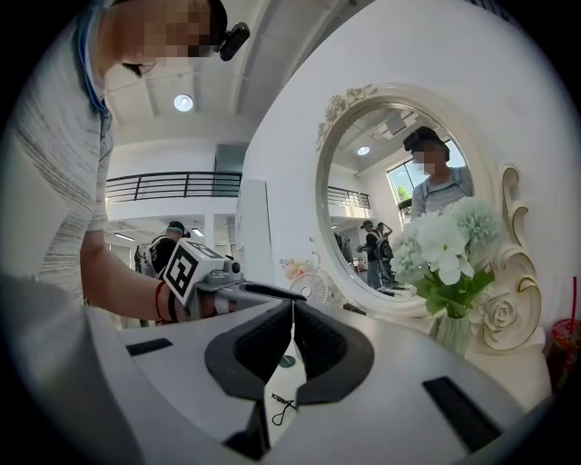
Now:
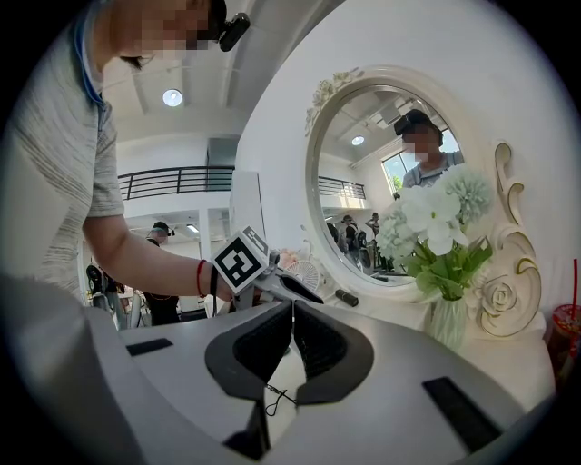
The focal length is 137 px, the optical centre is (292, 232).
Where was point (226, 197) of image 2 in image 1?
[233, 203]
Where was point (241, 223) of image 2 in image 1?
[247, 231]
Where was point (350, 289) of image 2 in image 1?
[358, 303]
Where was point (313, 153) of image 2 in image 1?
[324, 167]
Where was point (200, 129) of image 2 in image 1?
[208, 135]
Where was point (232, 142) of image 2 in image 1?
[240, 149]
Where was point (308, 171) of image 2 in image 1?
[318, 184]
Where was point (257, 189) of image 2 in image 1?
[264, 197]
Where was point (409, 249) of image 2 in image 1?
[421, 274]
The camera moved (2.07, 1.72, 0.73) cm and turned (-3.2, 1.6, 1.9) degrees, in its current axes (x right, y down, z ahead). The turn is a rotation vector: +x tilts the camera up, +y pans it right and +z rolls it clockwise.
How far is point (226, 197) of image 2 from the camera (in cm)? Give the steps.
Same point in image 1: (233, 203)
Lens distortion: small
Corrected for the turn = (233, 203) rotated by (3.2, -1.6, -1.9) degrees = (226, 197)
Shift in x = 226 - 226 = 0 px, too small to triangulate
Depth ~ 346.4 cm
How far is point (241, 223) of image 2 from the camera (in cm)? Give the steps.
Same point in image 1: (247, 231)
Lens distortion: small
Corrected for the turn = (247, 231) rotated by (3.2, -1.6, -1.9) degrees = (243, 225)
Shift in x = 243 - 241 = 2 px, too small to triangulate
Depth ~ 121.3 cm
